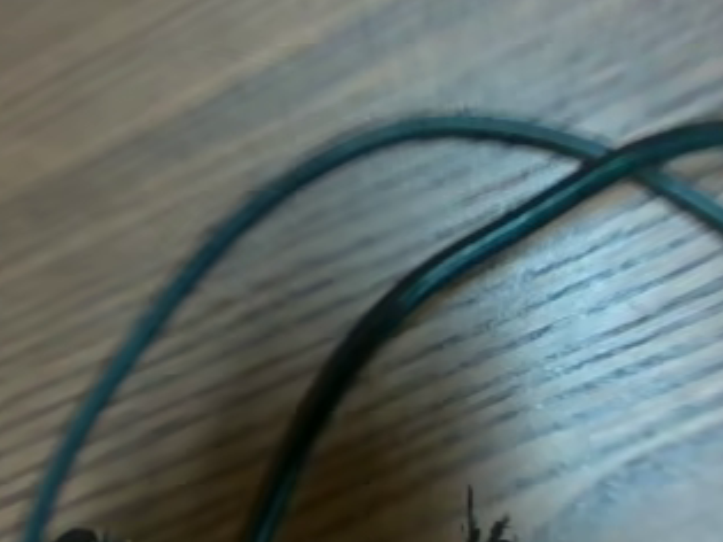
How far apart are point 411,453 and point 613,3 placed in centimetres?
8.7

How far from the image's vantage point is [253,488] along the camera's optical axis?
13.1cm

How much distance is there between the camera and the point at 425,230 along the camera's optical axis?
5.33 inches

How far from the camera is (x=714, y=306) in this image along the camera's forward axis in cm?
12.9

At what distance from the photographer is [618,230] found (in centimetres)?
13.2

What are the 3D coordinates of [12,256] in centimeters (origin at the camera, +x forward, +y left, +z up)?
(14.3, 6.9, 0.3)

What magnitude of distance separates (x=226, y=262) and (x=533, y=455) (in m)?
0.064

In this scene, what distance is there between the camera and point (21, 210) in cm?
14.4

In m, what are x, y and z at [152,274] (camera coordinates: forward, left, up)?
(0.139, 0.040, -0.001)

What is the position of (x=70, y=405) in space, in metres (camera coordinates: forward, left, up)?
(0.137, 0.056, -0.026)

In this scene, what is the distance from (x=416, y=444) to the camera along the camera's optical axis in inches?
5.12

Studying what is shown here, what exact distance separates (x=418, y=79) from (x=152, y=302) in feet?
0.211

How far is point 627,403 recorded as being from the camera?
0.128m

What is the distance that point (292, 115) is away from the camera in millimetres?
141

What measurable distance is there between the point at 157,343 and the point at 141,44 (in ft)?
0.194

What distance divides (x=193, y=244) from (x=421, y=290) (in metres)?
0.043

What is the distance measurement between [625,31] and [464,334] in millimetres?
60

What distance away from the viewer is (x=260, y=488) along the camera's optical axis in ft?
0.431
